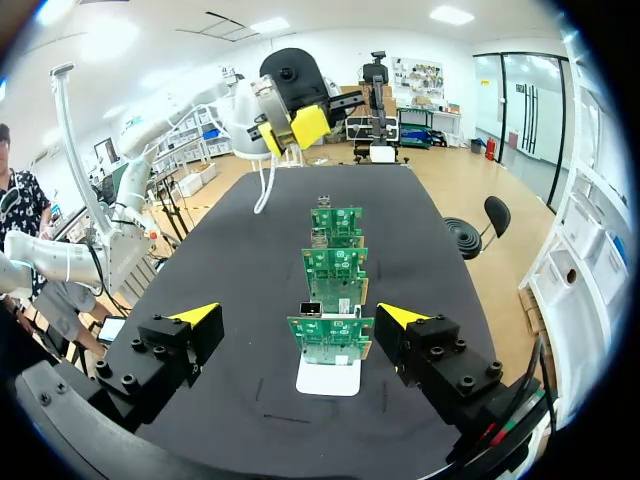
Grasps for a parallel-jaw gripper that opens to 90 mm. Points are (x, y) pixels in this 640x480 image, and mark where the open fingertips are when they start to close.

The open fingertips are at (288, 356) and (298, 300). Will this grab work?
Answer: Yes

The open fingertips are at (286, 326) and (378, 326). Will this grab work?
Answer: Yes

